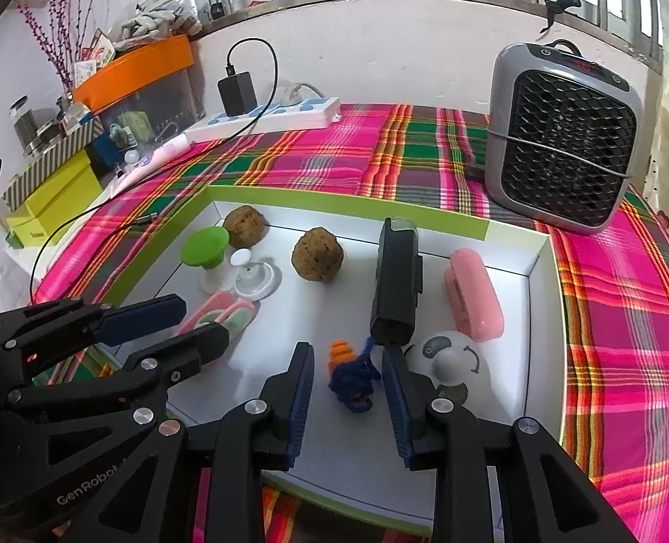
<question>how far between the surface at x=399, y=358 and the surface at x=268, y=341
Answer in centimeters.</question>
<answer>7.4 centimeters</answer>
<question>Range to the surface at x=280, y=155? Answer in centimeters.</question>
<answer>29.5 centimeters</answer>
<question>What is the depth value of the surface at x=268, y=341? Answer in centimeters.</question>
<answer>14.8 centimeters</answer>
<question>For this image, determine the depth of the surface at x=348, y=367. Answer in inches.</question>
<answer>4.4 inches</answer>
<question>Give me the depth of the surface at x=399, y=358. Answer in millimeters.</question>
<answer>104 millimeters</answer>
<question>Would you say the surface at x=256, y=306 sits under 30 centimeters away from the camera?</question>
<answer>Yes</answer>
